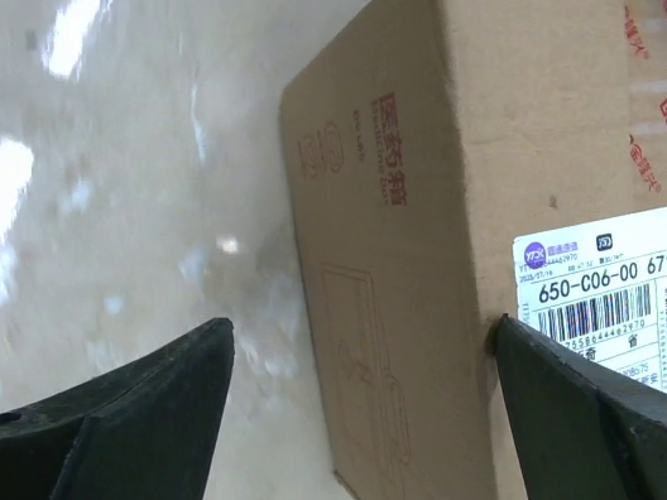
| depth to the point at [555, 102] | 5.7 inches. |
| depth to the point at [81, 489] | 2.6 inches. |
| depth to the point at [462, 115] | 5.3 inches. |
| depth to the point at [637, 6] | 6.1 inches. |
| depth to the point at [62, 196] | 10.8 inches. |
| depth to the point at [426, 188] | 6.0 inches. |
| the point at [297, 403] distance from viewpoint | 12.5 inches. |
